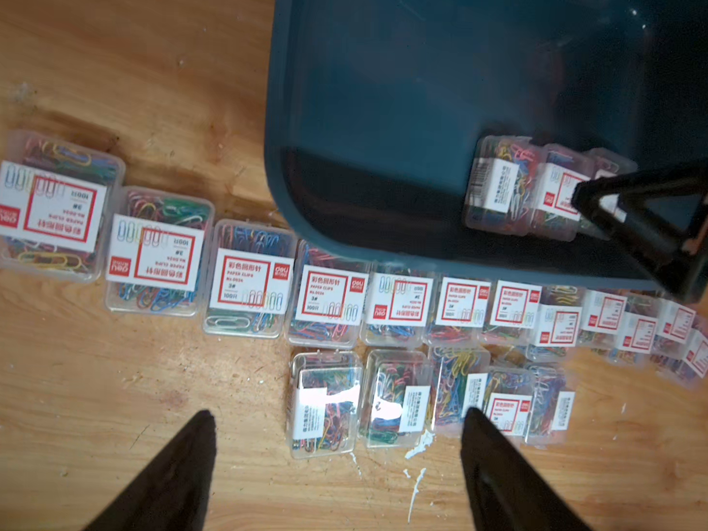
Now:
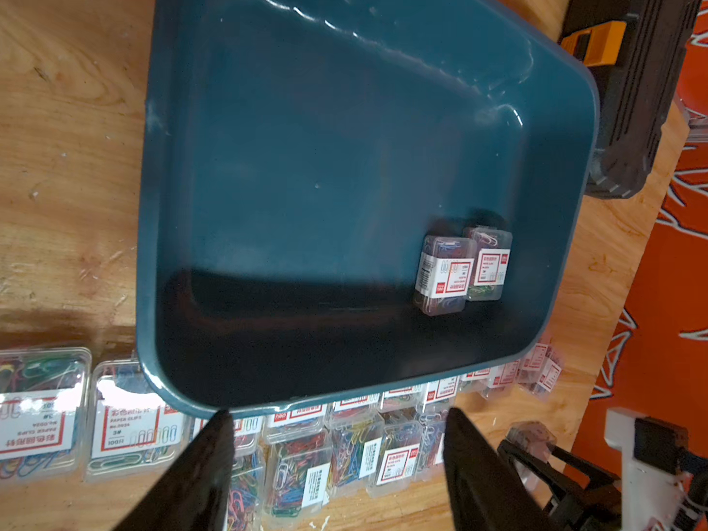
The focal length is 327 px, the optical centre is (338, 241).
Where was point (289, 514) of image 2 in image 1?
[386, 440]
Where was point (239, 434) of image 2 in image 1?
[338, 322]
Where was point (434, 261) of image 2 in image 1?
[546, 169]
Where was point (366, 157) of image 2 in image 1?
[467, 54]
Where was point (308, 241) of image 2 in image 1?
[408, 137]
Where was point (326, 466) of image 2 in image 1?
[425, 390]
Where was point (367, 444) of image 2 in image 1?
[470, 378]
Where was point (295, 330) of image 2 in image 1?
[394, 230]
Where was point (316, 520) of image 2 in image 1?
[411, 469]
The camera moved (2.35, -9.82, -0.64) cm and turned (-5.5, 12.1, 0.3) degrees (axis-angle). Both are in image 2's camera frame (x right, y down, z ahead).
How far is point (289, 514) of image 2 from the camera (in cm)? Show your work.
Match in image 1: (386, 440)
Lens distortion: small, but non-square pixels can throw off triangulation
Estimated depth ~ 27.9 cm
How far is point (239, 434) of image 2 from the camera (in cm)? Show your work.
Match in image 1: (338, 322)
Lens distortion: small, but non-square pixels can throw off triangulation
Estimated depth ~ 23.6 cm
